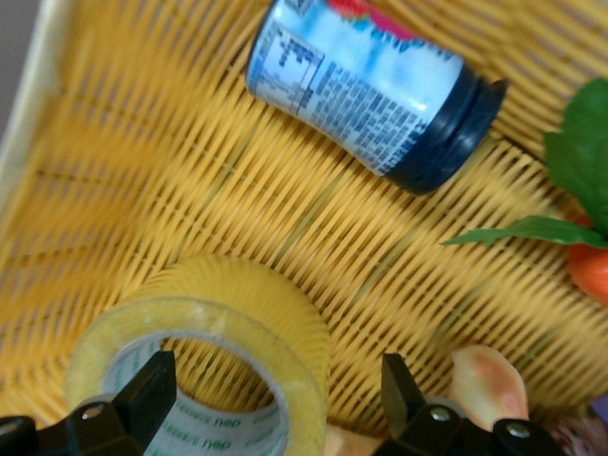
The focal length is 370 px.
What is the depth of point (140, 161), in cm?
16.9
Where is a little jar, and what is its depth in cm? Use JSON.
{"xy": [374, 101], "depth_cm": 11.6}
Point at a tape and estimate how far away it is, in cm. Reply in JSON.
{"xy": [204, 357], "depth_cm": 20.2}
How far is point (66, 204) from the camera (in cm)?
15.3
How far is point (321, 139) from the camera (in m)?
0.17
